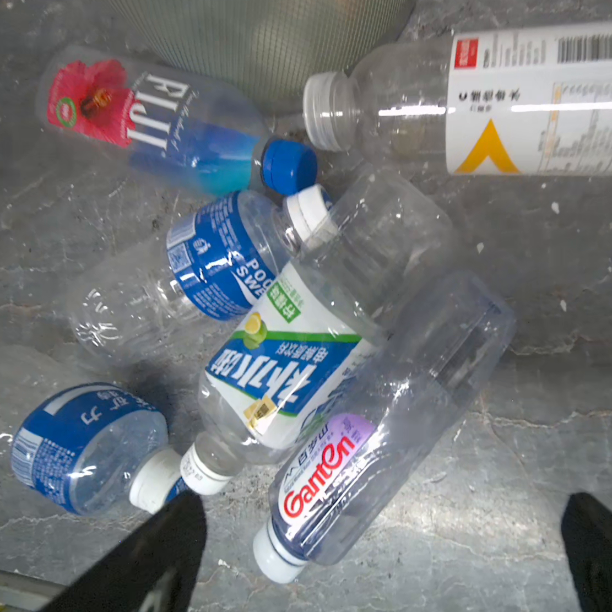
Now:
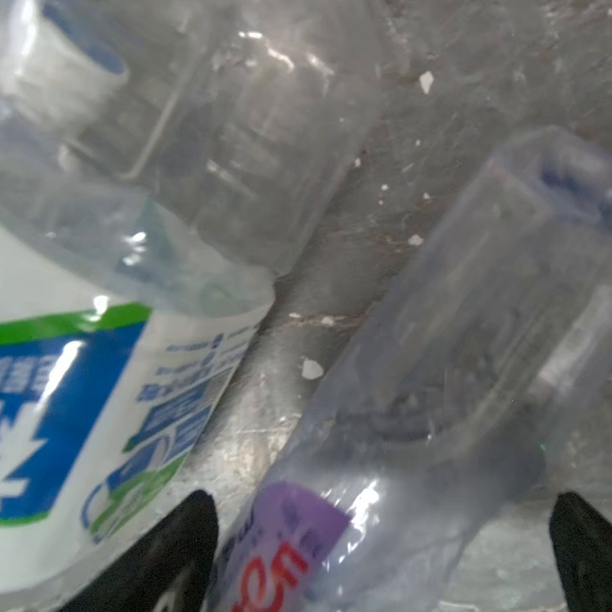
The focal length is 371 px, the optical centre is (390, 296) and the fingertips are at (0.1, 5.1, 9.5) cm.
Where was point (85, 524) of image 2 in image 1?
[301, 427]
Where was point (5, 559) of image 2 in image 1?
[277, 431]
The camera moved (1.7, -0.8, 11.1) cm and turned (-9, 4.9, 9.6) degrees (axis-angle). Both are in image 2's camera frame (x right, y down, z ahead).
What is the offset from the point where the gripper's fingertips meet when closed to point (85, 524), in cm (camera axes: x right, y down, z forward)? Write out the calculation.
In image 1: (301, 427)
Lens distortion: small
With the camera's turn undone = (301, 427) rotated by (9, -4.9, -9.6) degrees = (290, 382)
Shift in x = 290 - 85 = 205 px
Pixels from centre = 290 - 390 = -100 px
Depth = (focal length × move right - pixels from centre × move ahead) / shift = (371 × 1.7 - (-100) × 11.1) / 205 = (630.7 - (-1110)) / 205 = 1740.7 / 205 = 8.5 cm
Right of the camera ≈ -7.0 cm
Down from the camera ≈ 4.9 cm
Offset = (right, down, depth) - fingertips = (-7.0, 4.9, 8.5) - (0.1, 5.1, 9.5) = (-7.1, -0.2, -1.0) cm
Would closing now pinch that exact spot? no
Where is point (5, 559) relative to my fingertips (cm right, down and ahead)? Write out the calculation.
In image 1: (277, 431)
Lens distortion: small
With the camera's turn undone = (277, 431) rotated by (9, -4.9, -9.6) degrees = (267, 390)
Shift in x = 267 - 5 = 262 px
Pixels from centre = 267 - 390 = -123 px
Depth = (focal length × move right - pixels from centre × move ahead) / shift = (371 × 1.7 - (-123) × 11.1) / 262 = (630.7 - (-1365.3)) / 262 = 1996 / 262 = 7.6 cm
Right of the camera ≈ -7.9 cm
Down from the camera ≈ 5.1 cm
Offset = (right, down, depth) - fingertips = (-7.9, 5.1, 7.6) - (0.1, 5.1, 9.5) = (-8.0, 0.0, -1.9) cm
Would closing now pinch that exact spot? no
